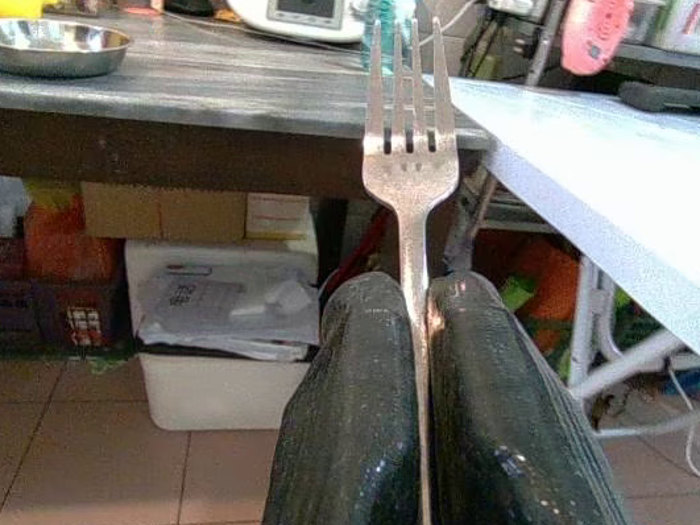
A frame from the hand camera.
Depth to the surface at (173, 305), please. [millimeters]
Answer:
About 988 millimeters.
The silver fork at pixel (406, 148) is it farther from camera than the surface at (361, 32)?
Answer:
No.
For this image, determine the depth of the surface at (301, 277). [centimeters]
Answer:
About 111.4 centimeters.
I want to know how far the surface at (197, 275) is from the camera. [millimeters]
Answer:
About 1076 millimeters.
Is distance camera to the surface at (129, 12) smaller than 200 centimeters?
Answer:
Yes.
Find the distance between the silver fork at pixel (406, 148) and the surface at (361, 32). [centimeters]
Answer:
About 81.0 centimeters.
